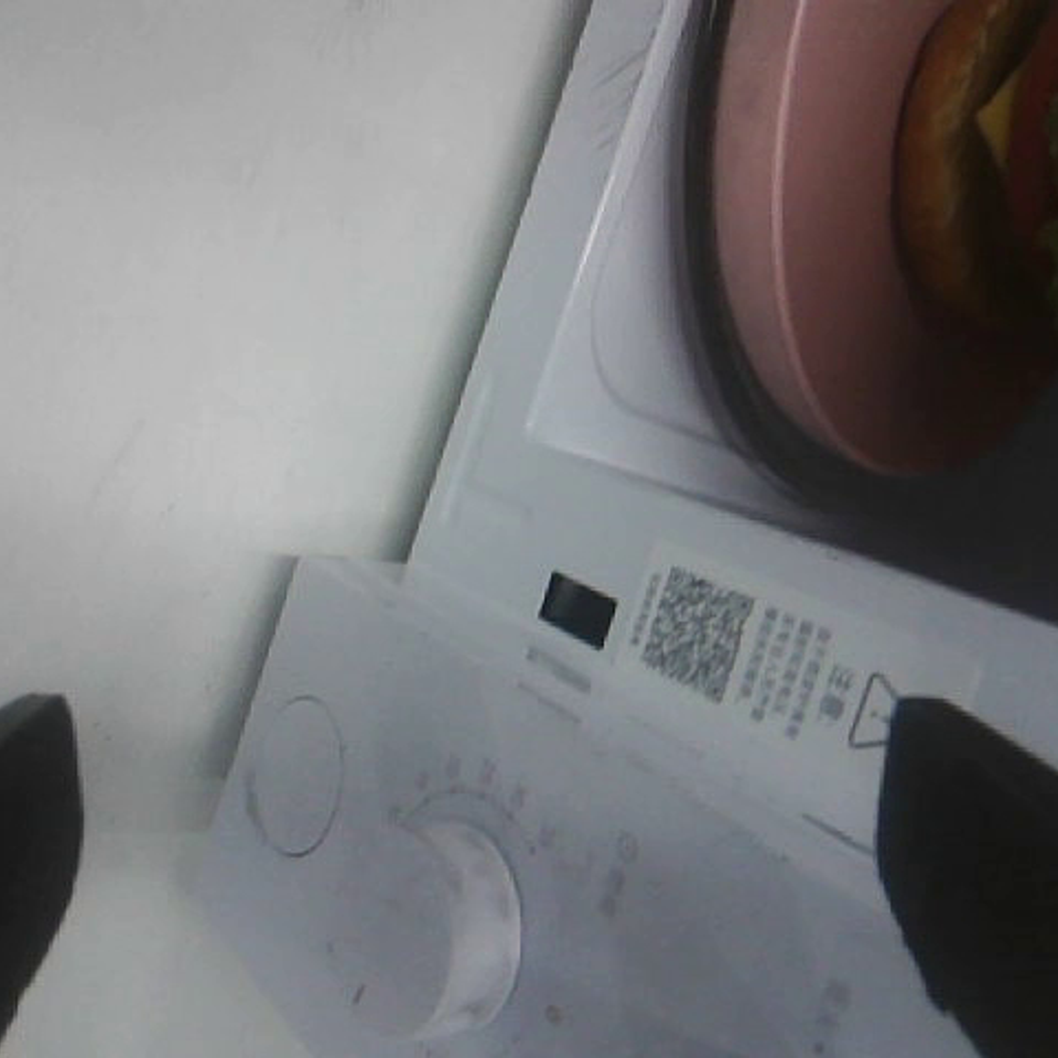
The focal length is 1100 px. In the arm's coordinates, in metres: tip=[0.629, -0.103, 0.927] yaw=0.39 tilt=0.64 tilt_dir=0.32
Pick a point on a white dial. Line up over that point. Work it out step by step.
White dial: pixel (444, 904)
Where the gripper would land: (12, 376)
Offset right in the image: about 0.028 m
Offset up in the image: about -0.071 m
Image right, in the arm's axes = (cos(yaw), sin(yaw)) = (cos(0.39), sin(0.39)) = (0.925, 0.380)
Image up, in the arm's axes = (-sin(yaw), cos(yaw)) = (-0.380, 0.925)
Move = offset right * image right + offset up * image up = 0.028 * (0.925, 0.380) + (-0.071) * (-0.380, 0.925) = (0.053, -0.055) m
New position = tip + move = (0.629, -0.103) + (0.053, -0.055) = (0.682, -0.158) m
Distance to move = sqrt(0.053^2 + (-0.055)^2) = 0.076 m
Already lined up (within 0.02 m)? 0.076 >= 0.02, so no
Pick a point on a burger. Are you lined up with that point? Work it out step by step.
Burger: pixel (1048, 179)
Where the gripper would land: (12, 376)
Offset right in the image: about 0.236 m
Offset up in the image: about 0.038 m
Image right, in the arm's axes = (cos(yaw), sin(yaw)) = (cos(0.39), sin(0.39)) = (0.925, 0.380)
Image up, in the arm's axes = (-sin(yaw), cos(yaw)) = (-0.380, 0.925)
Move = offset right * image right + offset up * image up = 0.236 * (0.925, 0.380) + 0.038 * (-0.380, 0.925) = (0.204, 0.125) m
New position = tip + move = (0.629, -0.103) + (0.204, 0.125) = (0.833, 0.022) m
Distance to move = sqrt(0.204^2 + 0.125^2) = 0.239 m
Lined up (within 0.02 m)? 0.239 >= 0.02, so no
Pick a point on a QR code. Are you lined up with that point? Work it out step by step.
QR code: pixel (695, 629)
Where the gripper would land: (12, 376)
Offset right in the image: about 0.074 m
Offset up in the image: about -0.024 m
Image right, in the arm's axes = (cos(yaw), sin(yaw)) = (cos(0.39), sin(0.39)) = (0.925, 0.380)
Image up, in the arm's axes = (-sin(yaw), cos(yaw)) = (-0.380, 0.925)
Move = offset right * image right + offset up * image up = 0.074 * (0.925, 0.380) + (-0.024) * (-0.380, 0.925) = (0.078, 0.006) m
New position = tip + move = (0.629, -0.103) + (0.078, 0.006) = (0.707, -0.097) m
Distance to move = sqrt(0.078^2 + 0.006^2) = 0.078 m
Lined up (within 0.02 m)? 0.078 >= 0.02, so no
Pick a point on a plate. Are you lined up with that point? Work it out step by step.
Plate: pixel (816, 289)
Where the gripper would land: (12, 376)
Offset right in the image: about 0.208 m
Offset up in the image: about 0.004 m
Image right, in the arm's axes = (cos(yaw), sin(yaw)) = (cos(0.39), sin(0.39)) = (0.925, 0.380)
Image up, in the arm's axes = (-sin(yaw), cos(yaw)) = (-0.380, 0.925)
Move = offset right * image right + offset up * image up = 0.208 * (0.925, 0.380) + 0.004 * (-0.380, 0.925) = (0.191, 0.083) m
New position = tip + move = (0.629, -0.103) + (0.191, 0.083) = (0.820, -0.020) m
Distance to move = sqrt(0.191^2 + 0.083^2) = 0.208 m
Lined up (within 0.02 m)? 0.208 >= 0.02, so no
